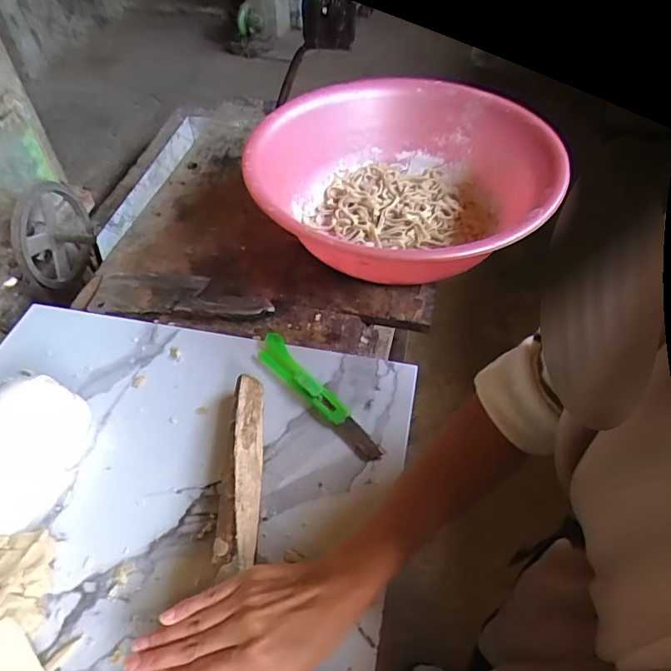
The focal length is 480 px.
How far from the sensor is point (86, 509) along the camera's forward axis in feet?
1.476

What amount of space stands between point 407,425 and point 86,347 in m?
0.386

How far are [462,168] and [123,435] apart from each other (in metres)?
0.633

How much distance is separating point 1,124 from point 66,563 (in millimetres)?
825

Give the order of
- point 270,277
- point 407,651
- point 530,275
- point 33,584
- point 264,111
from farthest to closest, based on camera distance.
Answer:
point 530,275, point 407,651, point 264,111, point 270,277, point 33,584

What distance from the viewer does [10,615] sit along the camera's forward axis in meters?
0.365

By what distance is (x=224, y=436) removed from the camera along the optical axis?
498 millimetres

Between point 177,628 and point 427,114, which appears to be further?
point 427,114

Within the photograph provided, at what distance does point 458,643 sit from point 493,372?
0.951 metres

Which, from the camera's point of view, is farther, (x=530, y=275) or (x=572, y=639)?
(x=530, y=275)

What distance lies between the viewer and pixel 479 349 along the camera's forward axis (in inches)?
68.62

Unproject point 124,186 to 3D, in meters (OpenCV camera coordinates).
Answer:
(-0.835, -0.588, 1.892)

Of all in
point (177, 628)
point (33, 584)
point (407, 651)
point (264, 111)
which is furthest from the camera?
point (407, 651)

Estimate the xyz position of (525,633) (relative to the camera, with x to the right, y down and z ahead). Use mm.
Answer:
(167, 262, 420)

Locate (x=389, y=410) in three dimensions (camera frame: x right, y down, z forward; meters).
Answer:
(0.057, 0.080, 0.506)

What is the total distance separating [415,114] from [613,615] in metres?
0.718

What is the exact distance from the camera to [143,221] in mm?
744

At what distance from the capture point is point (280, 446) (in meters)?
0.484

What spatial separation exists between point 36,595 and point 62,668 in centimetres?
5.9

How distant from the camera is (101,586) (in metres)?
0.411

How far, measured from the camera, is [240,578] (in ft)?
1.195

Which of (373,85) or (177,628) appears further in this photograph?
(373,85)

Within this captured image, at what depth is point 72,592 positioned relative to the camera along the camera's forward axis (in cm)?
40.8
